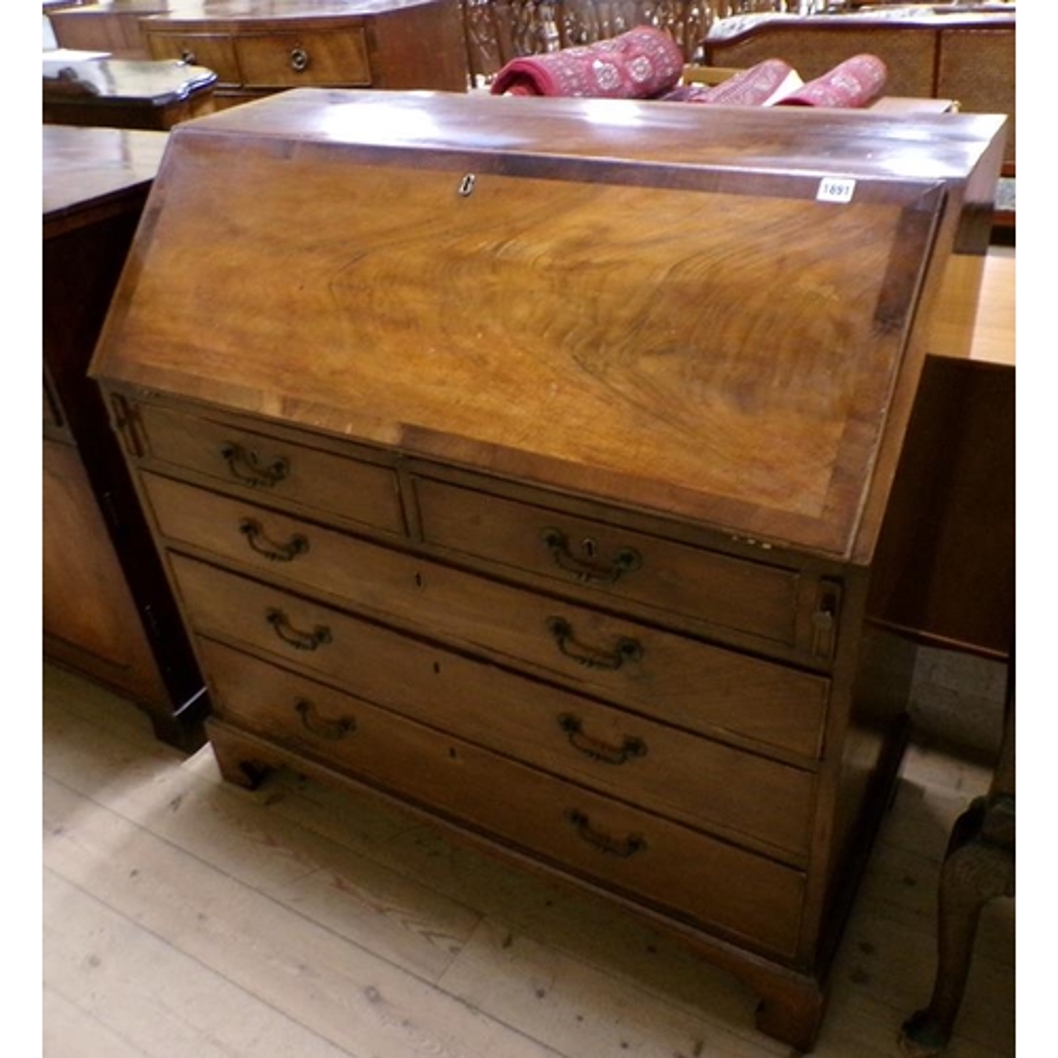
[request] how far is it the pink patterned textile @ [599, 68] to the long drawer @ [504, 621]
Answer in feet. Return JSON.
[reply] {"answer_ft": 5.0}
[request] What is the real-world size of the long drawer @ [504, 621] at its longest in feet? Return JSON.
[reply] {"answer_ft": 2.8}
